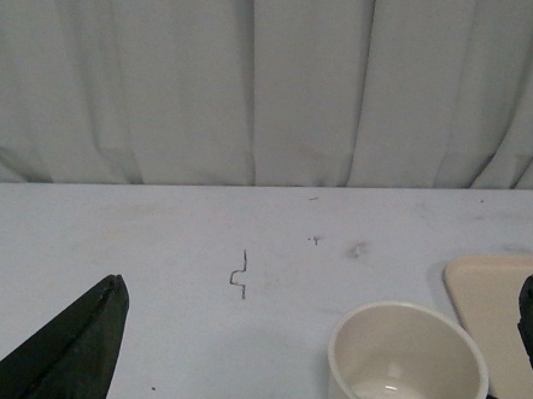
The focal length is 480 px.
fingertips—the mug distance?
0.309 meters
